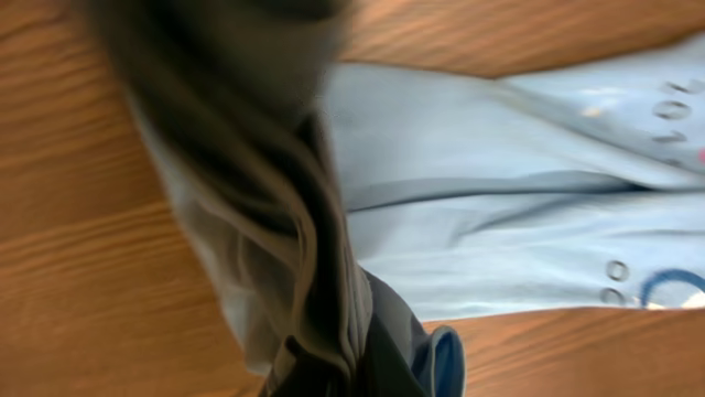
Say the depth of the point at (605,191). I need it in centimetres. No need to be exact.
about 21 centimetres
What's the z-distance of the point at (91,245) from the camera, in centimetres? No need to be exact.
about 21 centimetres
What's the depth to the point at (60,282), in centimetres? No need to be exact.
about 22 centimetres
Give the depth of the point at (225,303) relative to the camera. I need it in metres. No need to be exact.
about 0.23 metres
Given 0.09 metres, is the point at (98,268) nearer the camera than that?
nope
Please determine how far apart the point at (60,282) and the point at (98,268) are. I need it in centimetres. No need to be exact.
about 3 centimetres
